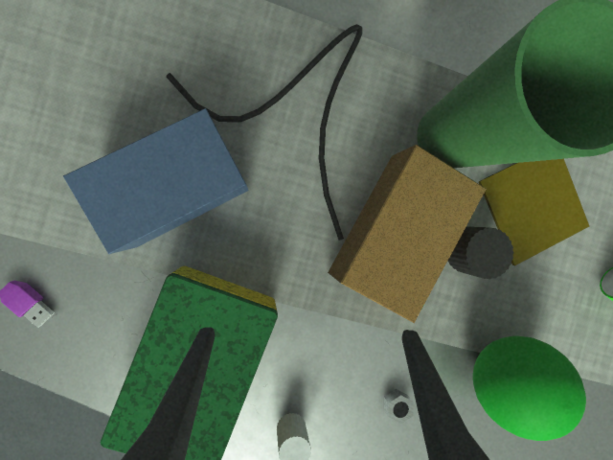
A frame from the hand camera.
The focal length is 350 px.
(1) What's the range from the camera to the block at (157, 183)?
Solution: It's about 19.5 centimeters away.
